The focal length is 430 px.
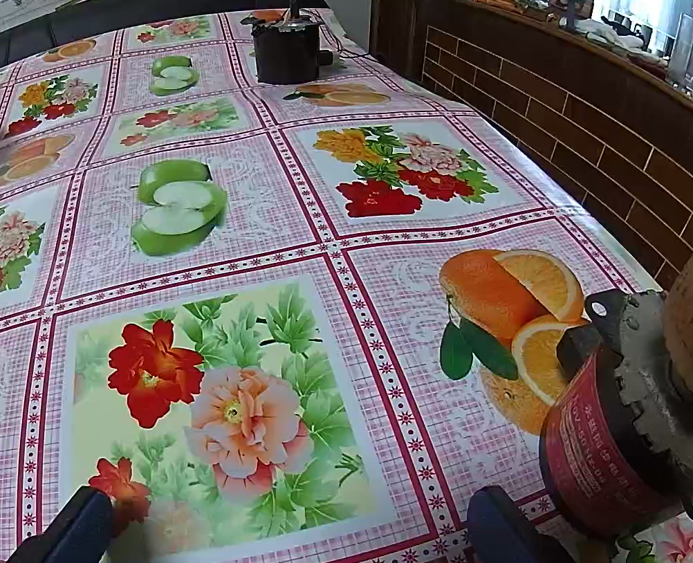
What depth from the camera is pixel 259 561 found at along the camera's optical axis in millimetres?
92

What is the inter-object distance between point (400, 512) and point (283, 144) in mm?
212

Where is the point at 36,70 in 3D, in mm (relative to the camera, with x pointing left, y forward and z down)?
(325, 342, -262)

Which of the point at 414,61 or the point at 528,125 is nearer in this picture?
the point at 528,125

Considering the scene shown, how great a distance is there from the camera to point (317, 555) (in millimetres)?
95

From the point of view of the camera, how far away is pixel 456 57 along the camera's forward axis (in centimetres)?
100.2

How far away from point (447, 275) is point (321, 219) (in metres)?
0.06

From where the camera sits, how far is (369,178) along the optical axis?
0.23 metres

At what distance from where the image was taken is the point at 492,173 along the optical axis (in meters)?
0.24

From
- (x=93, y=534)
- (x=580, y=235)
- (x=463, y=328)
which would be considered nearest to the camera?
(x=93, y=534)

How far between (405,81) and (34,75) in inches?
15.38

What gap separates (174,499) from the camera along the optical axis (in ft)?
0.33

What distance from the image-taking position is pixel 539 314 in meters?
0.17

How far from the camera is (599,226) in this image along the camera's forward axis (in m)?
0.21

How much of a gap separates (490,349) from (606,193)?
706 millimetres

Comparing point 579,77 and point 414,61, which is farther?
point 414,61

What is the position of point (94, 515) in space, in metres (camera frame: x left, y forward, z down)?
(0.062, 0.079, 0.056)

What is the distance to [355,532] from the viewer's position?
0.10m

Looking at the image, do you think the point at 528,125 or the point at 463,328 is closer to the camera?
the point at 463,328

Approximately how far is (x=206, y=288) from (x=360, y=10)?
1.63 meters

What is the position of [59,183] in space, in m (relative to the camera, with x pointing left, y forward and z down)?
(0.177, 0.222, -0.072)

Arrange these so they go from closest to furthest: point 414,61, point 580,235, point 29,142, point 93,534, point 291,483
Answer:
point 93,534 < point 291,483 < point 580,235 < point 29,142 < point 414,61

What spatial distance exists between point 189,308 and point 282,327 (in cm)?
3.7
